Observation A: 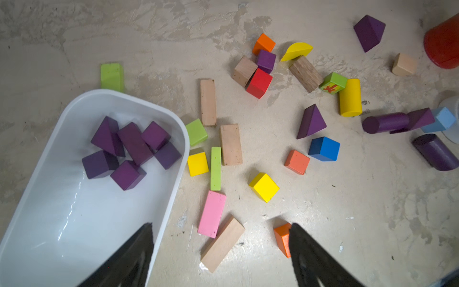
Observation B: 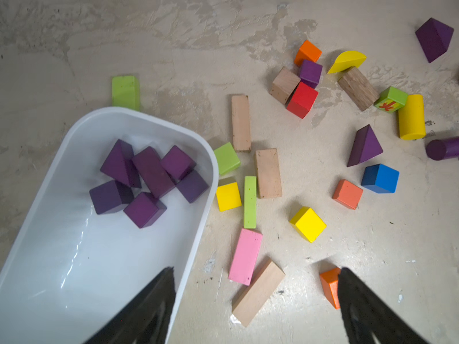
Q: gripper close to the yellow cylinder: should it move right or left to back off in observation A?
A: left
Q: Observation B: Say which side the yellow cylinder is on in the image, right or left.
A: right
